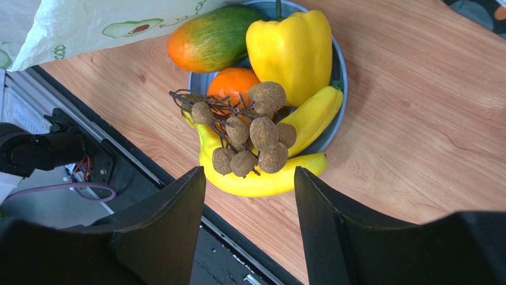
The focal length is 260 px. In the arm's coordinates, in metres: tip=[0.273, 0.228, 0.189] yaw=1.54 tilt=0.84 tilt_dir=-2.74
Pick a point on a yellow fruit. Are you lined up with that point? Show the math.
Yellow fruit: pixel (294, 50)
Going straight down, the gripper lands at: (283, 152)
Error right in the picture ≈ 0.000 m
Error up in the picture ≈ 0.084 m
Picture right, in the arm's axes = (cos(yaw), sin(yaw)) = (cos(1.54), sin(1.54)) = (0.031, 1.000)
Picture up, in the arm's axes = (-sin(yaw), cos(yaw)) = (-1.000, 0.031)
Move = error right × picture right + error up × picture up = 0.000 × (0.031, 1.000) + 0.084 × (-1.000, 0.031) = (-0.084, 0.003) m
Target = tip + move = (0.273, 0.228) + (-0.084, 0.003) = (0.189, 0.231) m
Length of the move = √((-0.084)² + 0.003²) = 0.084 m
Lined up (within 0.02 m)? 0.084 ≥ 0.02, so no
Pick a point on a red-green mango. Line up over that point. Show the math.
Red-green mango: pixel (211, 39)
Going straight down, the gripper lands at: (283, 152)
Error right in the picture ≈ -0.092 m
Error up in the picture ≈ 0.107 m
Picture right, in the arm's axes = (cos(yaw), sin(yaw)) = (cos(1.54), sin(1.54)) = (0.031, 1.000)
Picture up, in the arm's axes = (-sin(yaw), cos(yaw)) = (-1.000, 0.031)
Move = error right × picture right + error up × picture up = -0.092 × (0.031, 1.000) + 0.107 × (-1.000, 0.031) = (-0.110, -0.089) m
Target = tip + move = (0.273, 0.228) + (-0.110, -0.089) = (0.163, 0.139) m
Length of the move = √((-0.110)² + (-0.089)²) = 0.141 m
Lined up to begin with (within 0.02 m)? 0.141 ≥ 0.02, so no
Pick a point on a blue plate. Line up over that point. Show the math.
Blue plate: pixel (340, 76)
Going straight down, the gripper lands at: (283, 152)
Error right in the picture ≈ 0.031 m
Error up in the picture ≈ 0.066 m
Picture right, in the arm's axes = (cos(yaw), sin(yaw)) = (cos(1.54), sin(1.54)) = (0.031, 1.000)
Picture up, in the arm's axes = (-sin(yaw), cos(yaw)) = (-1.000, 0.031)
Move = error right × picture right + error up × picture up = 0.031 × (0.031, 1.000) + 0.066 × (-1.000, 0.031) = (-0.065, 0.033) m
Target = tip + move = (0.273, 0.228) + (-0.065, 0.033) = (0.208, 0.261) m
Length of the move = √((-0.065)² + 0.033²) = 0.073 m
Lined up to begin with (within 0.02 m)? 0.073 ≥ 0.02, so no
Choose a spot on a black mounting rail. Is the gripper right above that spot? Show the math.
Black mounting rail: pixel (136, 162)
Going straight down, the gripper lands at: (283, 152)
Error right in the picture ≈ -0.323 m
Error up in the picture ≈ -0.063 m
Picture right, in the arm's axes = (cos(yaw), sin(yaw)) = (cos(1.54), sin(1.54)) = (0.031, 1.000)
Picture up, in the arm's axes = (-sin(yaw), cos(yaw)) = (-1.000, 0.031)
Move = error right × picture right + error up × picture up = -0.323 × (0.031, 1.000) + (-0.063) × (-1.000, 0.031) = (0.053, -0.325) m
Target = tip + move = (0.273, 0.228) + (0.053, -0.325) = (0.326, -0.097) m
Length of the move = √(0.053² + (-0.325)²) = 0.329 m
Lined up (within 0.02 m)? 0.329 ≥ 0.02, so no
